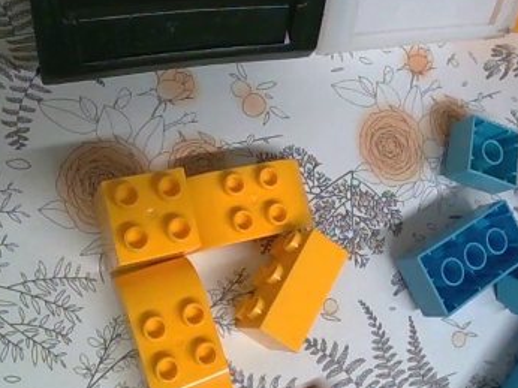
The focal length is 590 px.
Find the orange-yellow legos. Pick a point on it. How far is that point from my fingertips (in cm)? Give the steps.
Where the fingertips would meet: pixel (275, 385), depth ≈ 9.4 cm
Orange-yellow legos: pixel (171, 336), depth ≈ 22.7 cm
Ahead = object depth − fingertip depth = 22.7 − 9.4 = 13.3 cm
Right of the fingertips ≈ -3.8 cm
Down from the fingertips ≈ 3.0 cm
Distance = √(ahead² + right² + down²) = √(13.3² + (-3.8)² + 3.0²) = 14.2 cm
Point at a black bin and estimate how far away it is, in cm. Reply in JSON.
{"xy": [171, 53], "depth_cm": 23.9}
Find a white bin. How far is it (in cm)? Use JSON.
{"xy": [424, 8], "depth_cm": 28.1}
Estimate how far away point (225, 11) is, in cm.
23.8
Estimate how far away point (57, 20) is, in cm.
20.8
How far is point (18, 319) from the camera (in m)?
0.227
